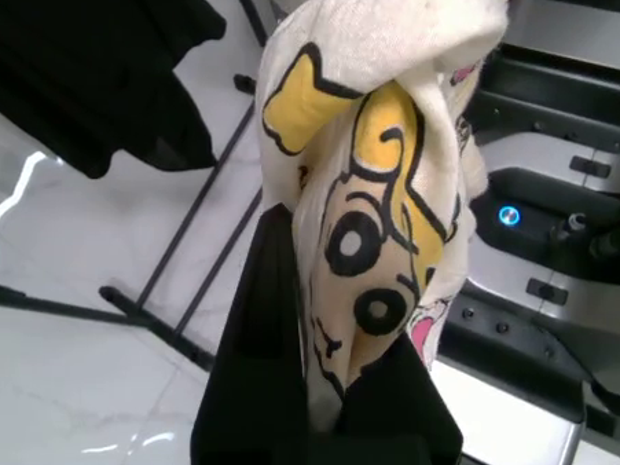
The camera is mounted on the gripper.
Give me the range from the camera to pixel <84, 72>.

57.8 centimetres

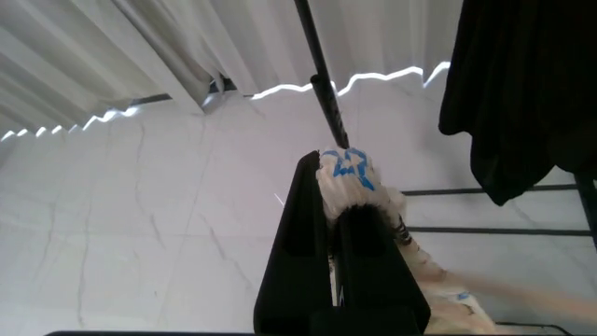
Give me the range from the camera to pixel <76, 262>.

158.0 centimetres

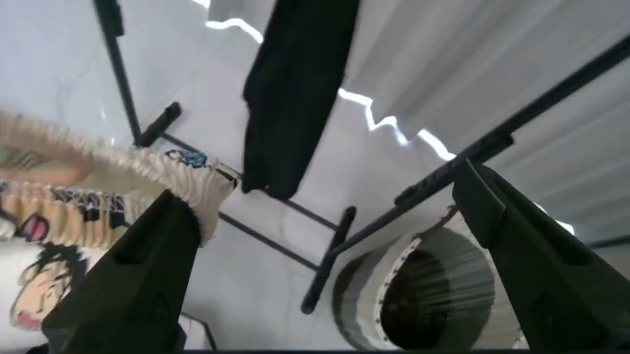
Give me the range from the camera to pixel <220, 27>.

138.4 centimetres

